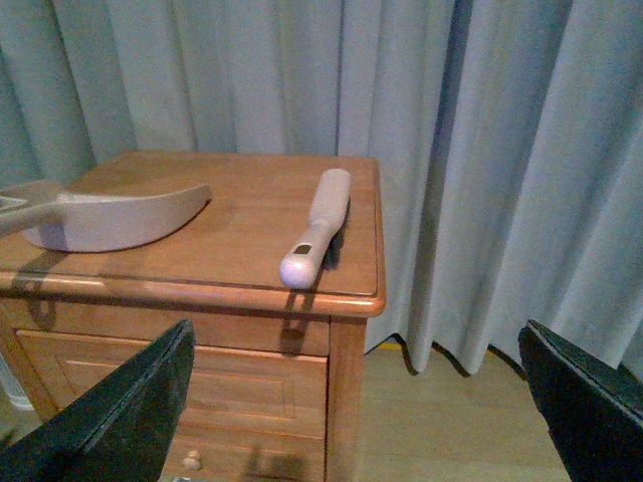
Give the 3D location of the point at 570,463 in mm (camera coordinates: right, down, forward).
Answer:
(53, 46, 84)

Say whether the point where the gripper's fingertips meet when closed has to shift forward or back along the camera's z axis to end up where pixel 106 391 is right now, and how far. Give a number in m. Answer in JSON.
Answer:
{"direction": "back", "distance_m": 0.027}

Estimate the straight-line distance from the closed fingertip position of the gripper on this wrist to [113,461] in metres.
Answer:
0.056

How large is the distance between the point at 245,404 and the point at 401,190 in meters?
0.481

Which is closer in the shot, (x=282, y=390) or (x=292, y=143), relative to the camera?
(x=282, y=390)

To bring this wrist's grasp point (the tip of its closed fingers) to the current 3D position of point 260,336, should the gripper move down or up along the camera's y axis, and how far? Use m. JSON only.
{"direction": "down", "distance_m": 0.081}

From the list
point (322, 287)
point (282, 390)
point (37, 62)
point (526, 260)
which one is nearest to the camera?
point (322, 287)

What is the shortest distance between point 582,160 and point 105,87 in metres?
0.869

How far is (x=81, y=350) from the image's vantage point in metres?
0.505

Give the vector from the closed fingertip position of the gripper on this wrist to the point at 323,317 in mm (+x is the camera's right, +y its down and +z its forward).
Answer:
(-7, 54, 322)

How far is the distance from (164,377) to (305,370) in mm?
402

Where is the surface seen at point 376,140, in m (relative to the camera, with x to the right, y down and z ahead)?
(0.099, -0.193, 0.730)

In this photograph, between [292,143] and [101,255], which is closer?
[101,255]

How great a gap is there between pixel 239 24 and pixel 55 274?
47.3cm

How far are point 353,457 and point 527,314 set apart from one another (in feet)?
1.979

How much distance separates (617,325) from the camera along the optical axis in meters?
0.823

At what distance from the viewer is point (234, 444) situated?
1.877ft

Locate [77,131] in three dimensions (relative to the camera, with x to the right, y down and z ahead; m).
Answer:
(-0.460, -0.216, 0.746)

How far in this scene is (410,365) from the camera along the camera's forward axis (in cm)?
103.9

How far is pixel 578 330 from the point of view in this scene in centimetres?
90.7

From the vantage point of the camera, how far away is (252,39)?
0.655 meters

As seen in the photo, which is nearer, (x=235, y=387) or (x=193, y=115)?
(x=235, y=387)

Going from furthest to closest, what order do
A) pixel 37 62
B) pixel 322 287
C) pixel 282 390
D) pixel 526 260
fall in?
pixel 526 260
pixel 37 62
pixel 282 390
pixel 322 287

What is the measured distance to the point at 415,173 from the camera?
763 millimetres

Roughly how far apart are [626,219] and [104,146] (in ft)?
3.261

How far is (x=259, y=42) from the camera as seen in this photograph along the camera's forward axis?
2.157 feet

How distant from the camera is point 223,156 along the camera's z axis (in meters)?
0.743
